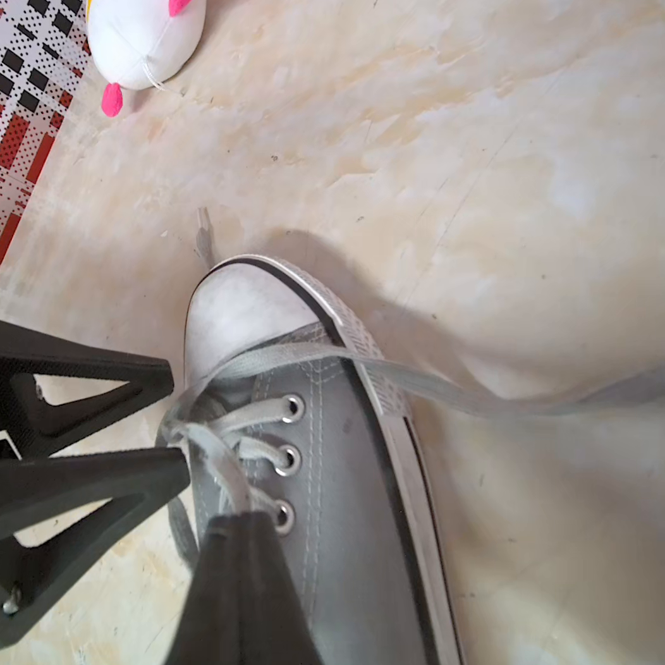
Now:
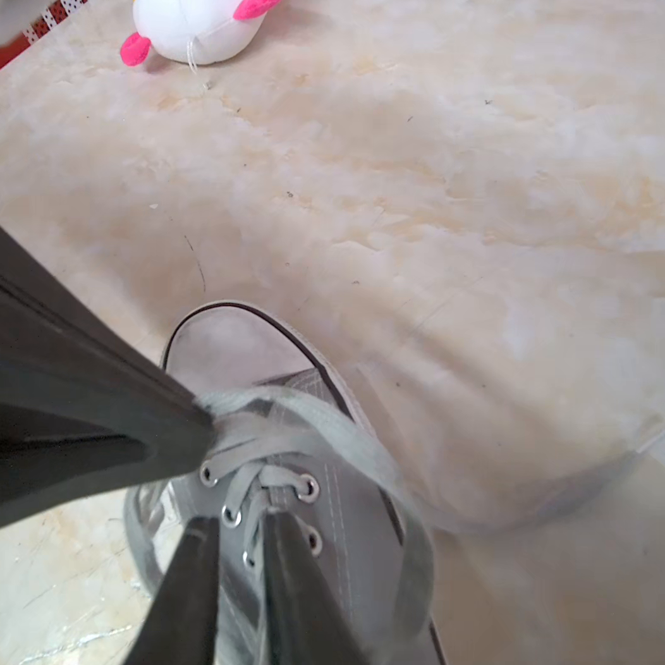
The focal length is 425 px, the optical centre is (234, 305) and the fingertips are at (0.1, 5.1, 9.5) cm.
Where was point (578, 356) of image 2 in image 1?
out of view
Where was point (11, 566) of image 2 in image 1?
[128, 615]
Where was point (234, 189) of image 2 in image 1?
[224, 181]
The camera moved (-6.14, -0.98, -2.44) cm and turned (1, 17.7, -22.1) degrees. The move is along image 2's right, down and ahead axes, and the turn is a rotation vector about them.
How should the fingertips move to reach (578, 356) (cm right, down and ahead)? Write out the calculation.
Match in image 1: out of view, so can't triangulate
Estimated depth ≈ 19.1 cm
Right of the camera ≈ 15.5 cm
Down from the camera ≈ 2.1 cm
From the fingertips = (right, down, depth) - fingertips = (15.5, 2.1, 19.1) - (0.1, 5.1, 9.5) = (15.4, -3.0, 9.6) cm
Between the fingers? no
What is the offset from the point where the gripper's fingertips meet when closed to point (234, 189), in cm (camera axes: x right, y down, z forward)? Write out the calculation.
Match in image 1: (224, 181)
Lens distortion: small
Corrected for the turn = (224, 181) rotated by (-1, -17.7, 22.1) degrees = (140, 164)
Parallax in x = 140 - 234 = -94 px
Pixels from centre = 140 - 234 = -94 px
Depth = (focal length * move right - pixels from centre * move ahead) / parallax = (425 * (-6.14) - (-94) * (-2.44)) / (-94) = (-2609.5 - 229.36) / (-94) = -2838.86 / (-94) = 30.2 cm
Right of the camera ≈ 0.0 cm
Down from the camera ≈ -7.7 cm
From the fingertips = (right, down, depth) - fingertips = (0.0, -7.7, 30.2) - (0.1, 5.1, 9.5) = (-0.1, -12.8, 20.7) cm
Between the fingers? no
